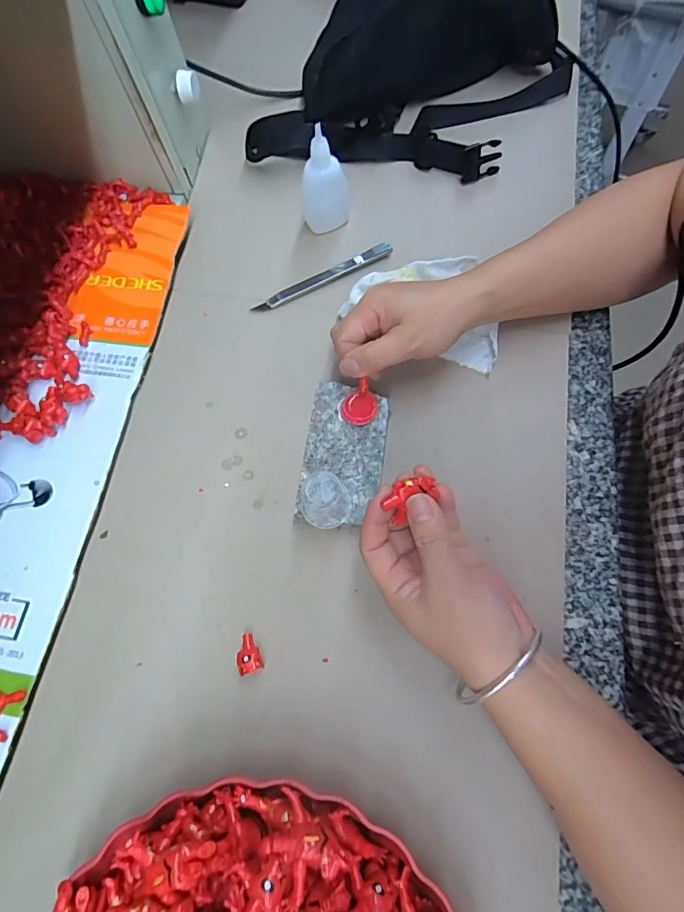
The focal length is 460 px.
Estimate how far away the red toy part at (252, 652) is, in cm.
32.3
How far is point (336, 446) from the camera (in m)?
0.354
